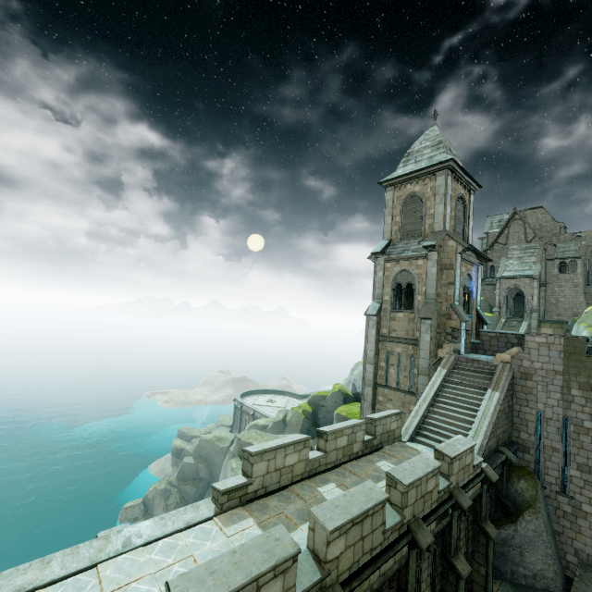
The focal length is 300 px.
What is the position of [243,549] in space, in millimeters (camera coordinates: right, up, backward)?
(-921, -4477, -5219)

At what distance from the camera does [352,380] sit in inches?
1238

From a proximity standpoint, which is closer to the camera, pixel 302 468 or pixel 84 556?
pixel 84 556

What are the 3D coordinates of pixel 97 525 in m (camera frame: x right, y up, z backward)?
(-29.33, -33.97, -43.75)

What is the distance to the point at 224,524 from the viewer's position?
7715 mm

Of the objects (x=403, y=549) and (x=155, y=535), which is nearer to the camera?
(x=155, y=535)

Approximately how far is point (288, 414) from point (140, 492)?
30.6 meters

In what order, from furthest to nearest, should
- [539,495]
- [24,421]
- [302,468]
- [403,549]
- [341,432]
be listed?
[24,421] → [539,495] → [341,432] → [302,468] → [403,549]

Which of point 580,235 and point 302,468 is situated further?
point 580,235

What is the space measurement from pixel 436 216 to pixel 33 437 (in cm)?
8732

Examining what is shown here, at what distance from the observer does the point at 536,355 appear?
1501cm

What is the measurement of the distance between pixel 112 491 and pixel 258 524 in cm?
5697

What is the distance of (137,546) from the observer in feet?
22.1

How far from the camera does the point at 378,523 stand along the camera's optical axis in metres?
7.14

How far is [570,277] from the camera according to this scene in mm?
39000

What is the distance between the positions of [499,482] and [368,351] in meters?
10.8

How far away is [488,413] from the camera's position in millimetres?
13789

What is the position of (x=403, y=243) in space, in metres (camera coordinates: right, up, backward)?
(8.21, 3.98, -22.55)

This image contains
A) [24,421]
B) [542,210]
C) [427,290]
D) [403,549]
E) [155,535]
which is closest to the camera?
[155,535]

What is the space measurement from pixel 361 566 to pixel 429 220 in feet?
66.9

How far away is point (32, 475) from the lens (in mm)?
51875

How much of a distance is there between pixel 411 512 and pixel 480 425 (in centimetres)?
741

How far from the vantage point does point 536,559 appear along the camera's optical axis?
12.5 meters
